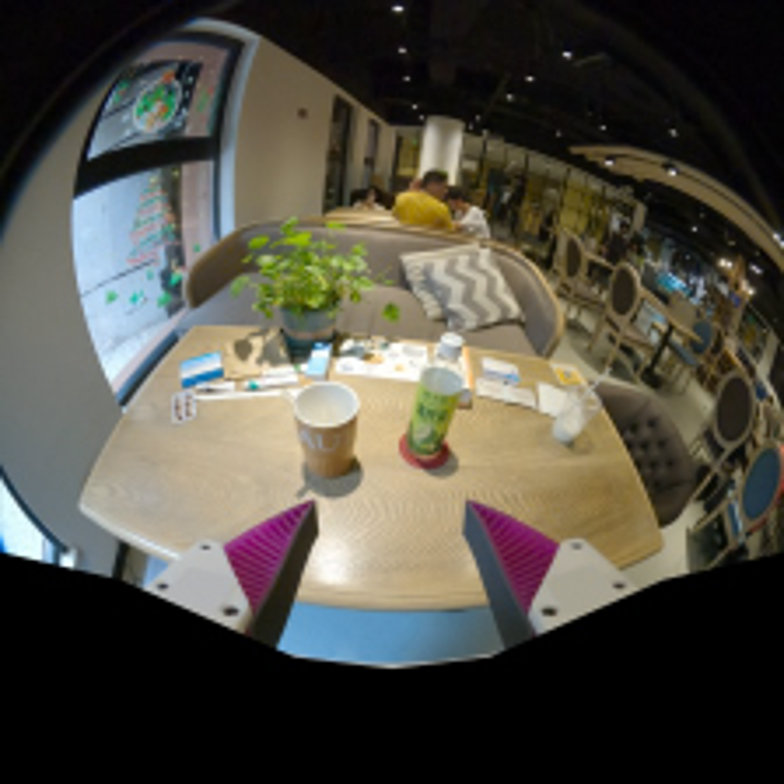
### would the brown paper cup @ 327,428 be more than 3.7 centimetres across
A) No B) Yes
B)

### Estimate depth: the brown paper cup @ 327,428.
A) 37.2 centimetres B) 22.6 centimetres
A)

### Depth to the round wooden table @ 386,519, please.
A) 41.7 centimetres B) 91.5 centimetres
A)

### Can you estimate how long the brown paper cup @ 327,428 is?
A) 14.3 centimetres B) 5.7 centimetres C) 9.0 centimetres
A)

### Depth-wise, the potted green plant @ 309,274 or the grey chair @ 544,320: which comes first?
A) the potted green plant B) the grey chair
A)

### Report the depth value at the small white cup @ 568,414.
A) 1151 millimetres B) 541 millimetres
B)

